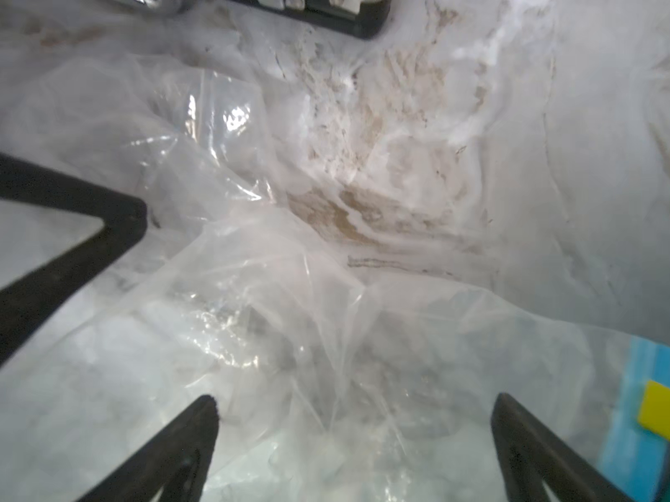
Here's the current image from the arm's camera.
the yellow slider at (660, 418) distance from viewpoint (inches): 4.9
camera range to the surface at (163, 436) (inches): 3.1
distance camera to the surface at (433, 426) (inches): 5.2
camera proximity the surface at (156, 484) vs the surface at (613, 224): surface at (156, 484)
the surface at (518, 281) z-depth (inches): 5.4
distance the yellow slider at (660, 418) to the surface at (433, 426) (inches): 4.4
